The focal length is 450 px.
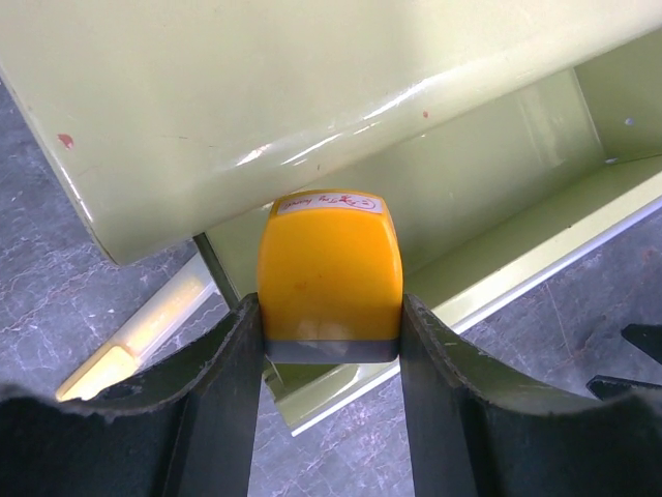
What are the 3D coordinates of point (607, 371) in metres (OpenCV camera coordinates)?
(0.230, 0.102, 0.364)

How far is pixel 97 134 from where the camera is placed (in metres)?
0.097

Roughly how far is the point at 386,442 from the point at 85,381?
196 mm

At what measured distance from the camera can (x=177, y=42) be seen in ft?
0.332

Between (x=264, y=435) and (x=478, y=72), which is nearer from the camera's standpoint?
(x=478, y=72)

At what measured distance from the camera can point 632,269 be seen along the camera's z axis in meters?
0.372

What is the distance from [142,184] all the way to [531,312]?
0.320 metres

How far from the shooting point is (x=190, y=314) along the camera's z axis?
270mm

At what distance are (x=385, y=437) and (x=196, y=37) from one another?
0.931ft

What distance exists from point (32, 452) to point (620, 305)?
0.426 m

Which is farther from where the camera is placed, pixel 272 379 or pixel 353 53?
pixel 272 379

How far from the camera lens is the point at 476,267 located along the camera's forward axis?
19.2cm

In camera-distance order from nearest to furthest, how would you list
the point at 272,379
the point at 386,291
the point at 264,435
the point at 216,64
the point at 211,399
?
1. the point at 211,399
2. the point at 216,64
3. the point at 386,291
4. the point at 272,379
5. the point at 264,435

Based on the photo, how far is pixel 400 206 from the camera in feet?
0.766

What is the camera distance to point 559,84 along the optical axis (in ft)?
0.837

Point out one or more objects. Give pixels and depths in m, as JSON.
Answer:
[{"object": "yellow block", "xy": [330, 274], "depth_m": 0.127}, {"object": "open drawer", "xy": [474, 207], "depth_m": 0.245}]

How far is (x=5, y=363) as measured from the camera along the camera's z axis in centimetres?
25.1

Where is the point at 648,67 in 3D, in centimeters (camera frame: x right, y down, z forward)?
(16.0, -9.1, 22.1)
